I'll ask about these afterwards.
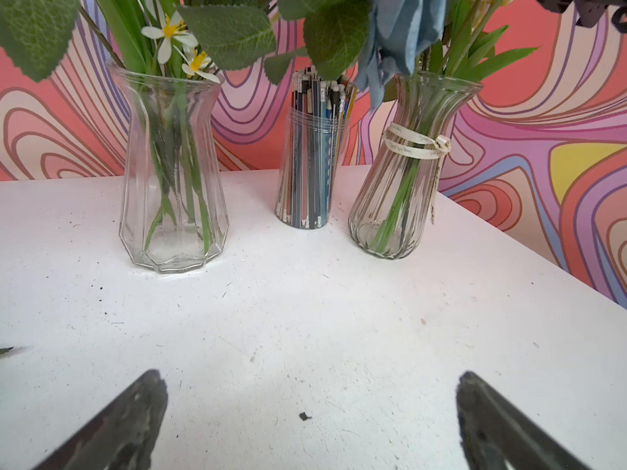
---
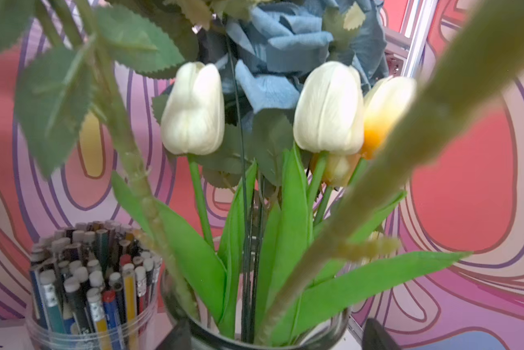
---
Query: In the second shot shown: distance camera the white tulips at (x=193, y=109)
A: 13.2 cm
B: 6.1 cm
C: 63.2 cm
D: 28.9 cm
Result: A
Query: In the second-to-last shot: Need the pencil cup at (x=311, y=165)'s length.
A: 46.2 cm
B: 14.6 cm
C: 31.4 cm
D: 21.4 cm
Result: B
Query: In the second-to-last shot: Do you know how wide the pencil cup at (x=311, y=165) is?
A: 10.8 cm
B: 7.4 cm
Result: B
